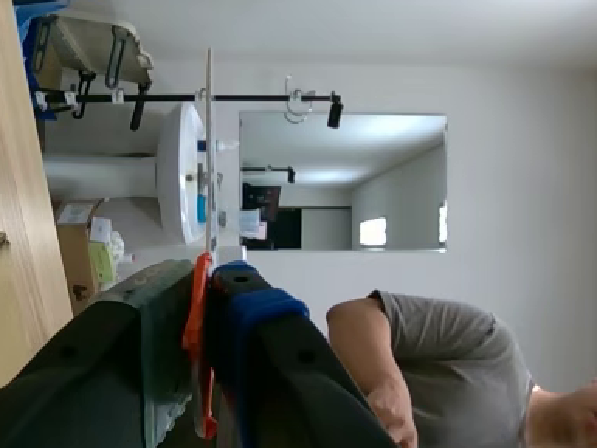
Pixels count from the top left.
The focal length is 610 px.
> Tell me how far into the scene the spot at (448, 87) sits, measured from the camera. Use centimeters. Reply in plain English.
The distance between the lens and the spot at (448, 87) is 248.0 centimeters.
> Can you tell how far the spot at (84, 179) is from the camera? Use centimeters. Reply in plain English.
Relative to the camera, the spot at (84, 179) sits at a depth of 217.5 centimeters.
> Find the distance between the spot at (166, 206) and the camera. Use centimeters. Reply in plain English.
The estimated depth of the spot at (166, 206) from the camera is 217.4 centimeters.
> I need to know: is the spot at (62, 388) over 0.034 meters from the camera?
yes
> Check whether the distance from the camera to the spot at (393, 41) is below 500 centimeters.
yes
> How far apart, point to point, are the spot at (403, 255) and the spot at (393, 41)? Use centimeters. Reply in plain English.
Taking depth into account, the spot at (403, 255) and the spot at (393, 41) are 81.8 centimeters apart.
